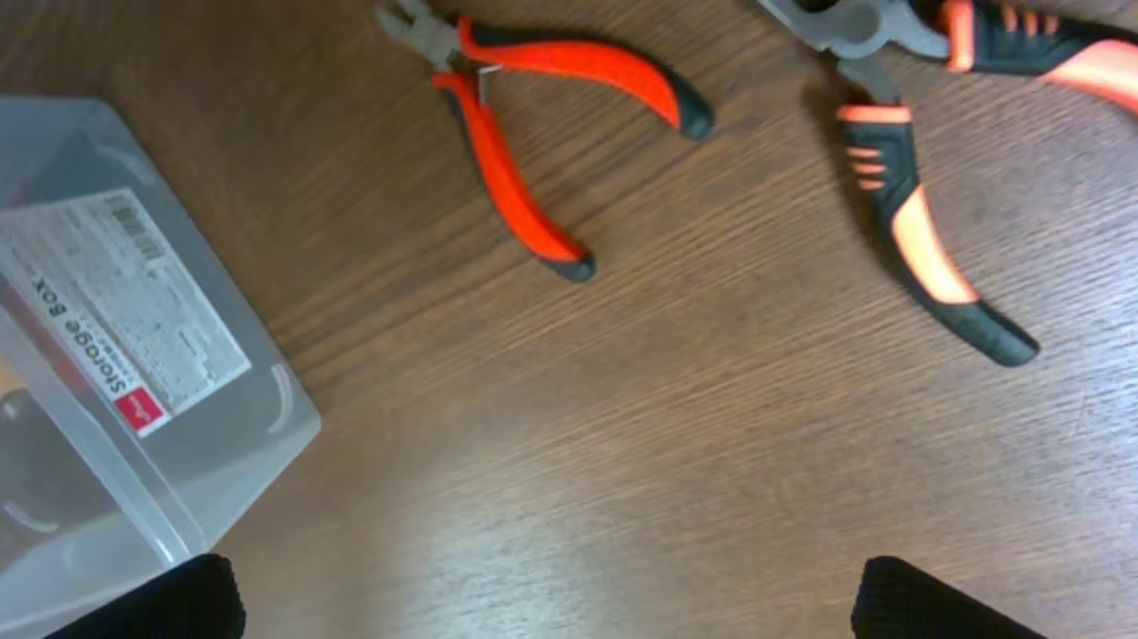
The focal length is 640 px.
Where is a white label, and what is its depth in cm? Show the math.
Location: (82, 254)
Opposite edges: (47, 204), (191, 406)
Apparent span = √((191 - 47)² + (406 - 204)²) = 248 px
Physical span ≈ 8.1 cm
Depth = focal length · physical span / apparent span = 640 · 8.1 / 248 = 20.9 cm
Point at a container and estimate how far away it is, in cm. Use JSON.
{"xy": [121, 457], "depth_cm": 19.9}
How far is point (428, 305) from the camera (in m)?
0.258
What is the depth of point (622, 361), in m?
0.243
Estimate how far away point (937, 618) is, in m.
0.076
